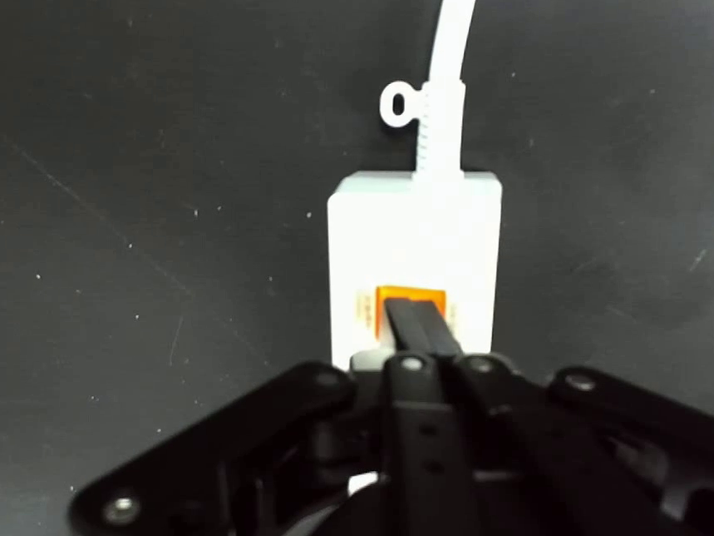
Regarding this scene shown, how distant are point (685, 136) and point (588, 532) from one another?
150 mm

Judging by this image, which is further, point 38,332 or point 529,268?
point 38,332

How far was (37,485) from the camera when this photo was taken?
0.302 m

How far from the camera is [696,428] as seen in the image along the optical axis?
11.2 cm

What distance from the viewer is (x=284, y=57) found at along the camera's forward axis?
0.672 ft

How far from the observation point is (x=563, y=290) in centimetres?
21.4

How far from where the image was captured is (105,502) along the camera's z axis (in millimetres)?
83

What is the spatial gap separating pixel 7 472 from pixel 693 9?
1.152 ft

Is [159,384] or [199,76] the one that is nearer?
[199,76]

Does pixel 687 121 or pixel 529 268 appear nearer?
pixel 687 121

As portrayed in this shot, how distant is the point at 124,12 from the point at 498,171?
141 mm

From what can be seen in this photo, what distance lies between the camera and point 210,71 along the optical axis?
211mm

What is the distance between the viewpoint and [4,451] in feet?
0.978

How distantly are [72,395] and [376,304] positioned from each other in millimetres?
174

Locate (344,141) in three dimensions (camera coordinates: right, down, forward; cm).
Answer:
(-0.5, -4.4, 21.1)

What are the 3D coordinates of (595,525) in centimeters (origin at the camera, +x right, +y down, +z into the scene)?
(2.9, 3.2, 7.9)

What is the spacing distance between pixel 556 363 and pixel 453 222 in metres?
0.079

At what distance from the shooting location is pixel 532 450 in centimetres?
9.6

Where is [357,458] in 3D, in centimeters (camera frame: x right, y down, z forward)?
(0.0, 3.9, 12.5)

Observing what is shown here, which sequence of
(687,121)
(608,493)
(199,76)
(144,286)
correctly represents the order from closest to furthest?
(608,493), (687,121), (199,76), (144,286)

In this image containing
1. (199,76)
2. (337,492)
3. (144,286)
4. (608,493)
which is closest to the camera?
(608,493)

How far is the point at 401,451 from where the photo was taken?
0.093 metres

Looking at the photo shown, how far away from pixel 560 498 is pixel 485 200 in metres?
0.101
